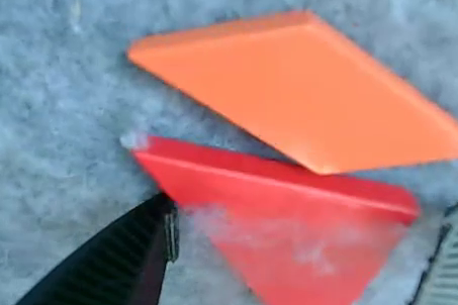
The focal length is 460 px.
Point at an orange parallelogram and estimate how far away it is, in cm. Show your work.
Position in the image: (282, 75)
Edges: (277, 148), (345, 37)
Span in the image = √((345 - 277)² + (148 - 37)²) = 130 px
Real span ≈ 2.6 cm
Distance from the camera = focal length × real span / span in the image = 460 × 2.6 / 130 = 9.2 cm
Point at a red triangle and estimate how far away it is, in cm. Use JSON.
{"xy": [307, 236], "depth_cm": 11.2}
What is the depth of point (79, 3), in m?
0.090
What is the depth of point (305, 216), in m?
0.108
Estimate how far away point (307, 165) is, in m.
0.098
